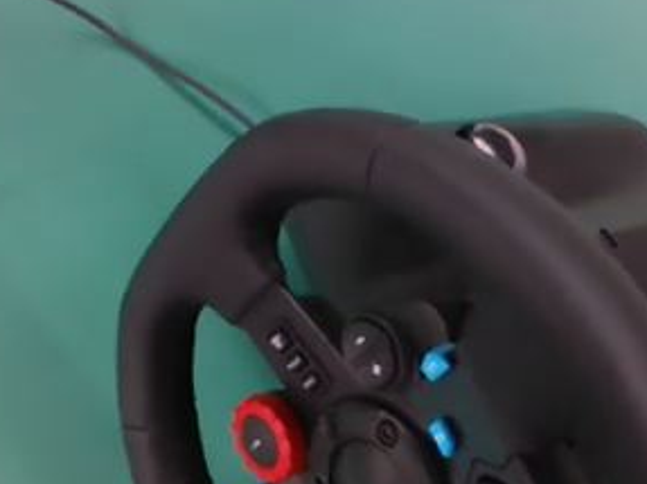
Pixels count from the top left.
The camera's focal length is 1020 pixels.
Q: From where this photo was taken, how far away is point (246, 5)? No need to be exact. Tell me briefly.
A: 55 cm, roughly.
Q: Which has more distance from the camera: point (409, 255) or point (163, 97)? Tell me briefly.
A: Point (163, 97) is more distant.
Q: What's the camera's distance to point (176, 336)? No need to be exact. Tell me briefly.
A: Estimated at 43 cm.
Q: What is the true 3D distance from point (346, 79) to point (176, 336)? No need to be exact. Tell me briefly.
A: Roughly 19 cm.
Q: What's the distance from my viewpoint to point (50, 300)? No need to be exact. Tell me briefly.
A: It's 54 cm away.
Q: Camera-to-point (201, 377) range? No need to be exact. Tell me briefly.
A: That's 53 cm.
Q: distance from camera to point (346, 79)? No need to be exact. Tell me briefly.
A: Roughly 54 cm from the viewpoint.
